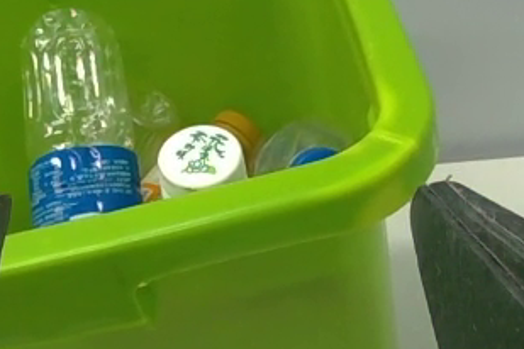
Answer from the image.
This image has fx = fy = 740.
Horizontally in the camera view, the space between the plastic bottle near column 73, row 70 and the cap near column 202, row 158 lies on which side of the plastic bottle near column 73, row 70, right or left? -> right
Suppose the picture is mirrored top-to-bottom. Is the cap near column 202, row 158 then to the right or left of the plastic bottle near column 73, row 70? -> right
